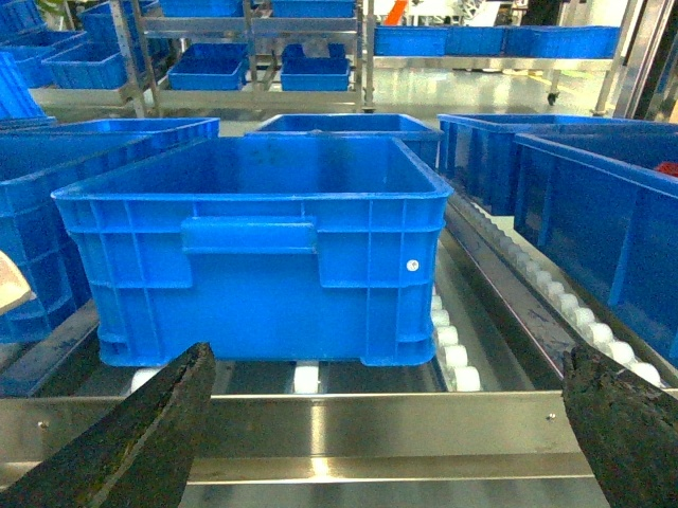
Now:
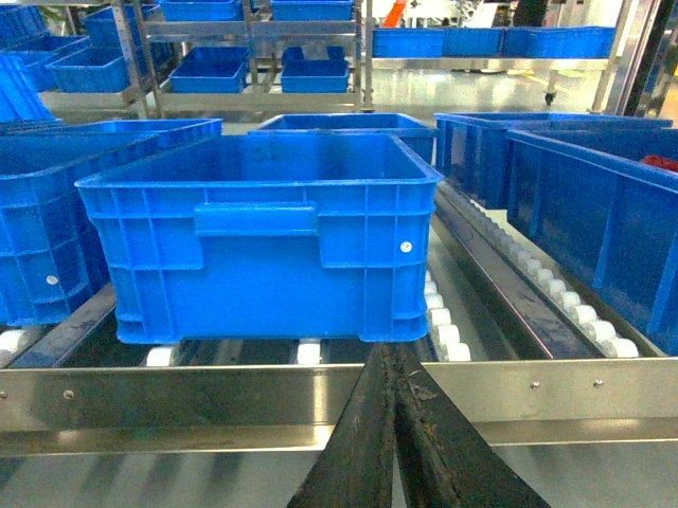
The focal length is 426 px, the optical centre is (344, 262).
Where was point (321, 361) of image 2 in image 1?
[319, 386]
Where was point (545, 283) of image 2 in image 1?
[555, 297]
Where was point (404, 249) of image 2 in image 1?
[410, 267]
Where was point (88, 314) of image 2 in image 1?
[69, 332]
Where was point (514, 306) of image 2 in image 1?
[526, 325]
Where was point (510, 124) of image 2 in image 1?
[517, 127]
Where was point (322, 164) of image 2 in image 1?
[323, 169]
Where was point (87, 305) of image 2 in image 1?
[68, 322]
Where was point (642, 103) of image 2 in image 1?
[653, 106]
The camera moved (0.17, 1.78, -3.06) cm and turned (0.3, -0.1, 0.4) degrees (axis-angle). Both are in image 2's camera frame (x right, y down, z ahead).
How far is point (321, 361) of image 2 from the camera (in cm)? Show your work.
Same point in image 1: (319, 386)
Lens distortion: small
With the camera's turn undone = (319, 386) rotated by (-0.3, 0.1, -0.4) degrees = (321, 389)
Shift in y = 389 - 361 = 28 px
Pixels from centre = 389 - 262 = 127 px
Depth = (focal length · move down - pixels from centre · move ahead) / shift = (426 · 1.78 - 127 · (-3.06)) / 28 = (758.28 - (-388.62)) / 28 = 1146.9 / 28 = 41.0 cm
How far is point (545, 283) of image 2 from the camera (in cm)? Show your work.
Same point in image 1: (555, 297)
Lens distortion: small
With the camera's turn undone = (555, 297) rotated by (-0.3, 0.1, -0.4) degrees = (556, 298)
Shift in y = 298 - 283 = 15 px
Pixels from centre = 298 - 262 = 36 px
Depth = (focal length · move down - pixels from centre · move ahead) / shift = (426 · 1.78 - 36 · (-3.06)) / 15 = (758.28 - (-110.16)) / 15 = 868.44 / 15 = 57.9 cm
